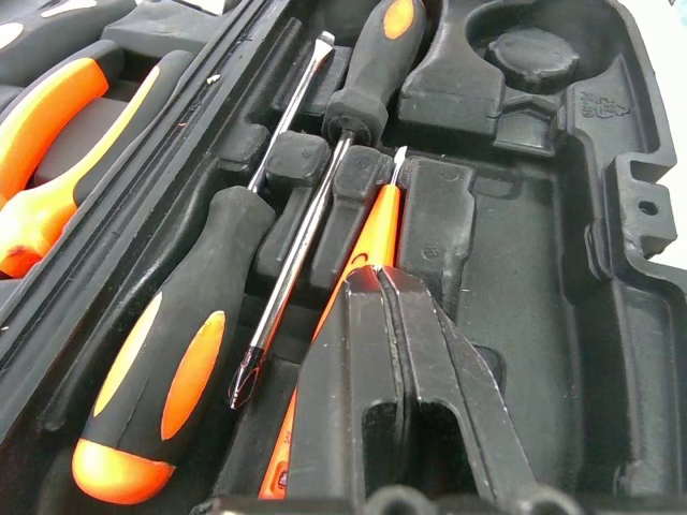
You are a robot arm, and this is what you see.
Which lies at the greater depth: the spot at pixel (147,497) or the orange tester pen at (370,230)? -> The orange tester pen at (370,230).
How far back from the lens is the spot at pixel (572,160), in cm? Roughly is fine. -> 14 cm.
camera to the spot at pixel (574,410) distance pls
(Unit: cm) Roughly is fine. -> 10 cm.
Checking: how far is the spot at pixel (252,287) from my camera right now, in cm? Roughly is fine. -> 12 cm.
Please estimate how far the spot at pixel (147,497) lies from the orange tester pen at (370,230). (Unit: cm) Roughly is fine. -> 8 cm.
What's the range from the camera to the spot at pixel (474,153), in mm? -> 150 mm.
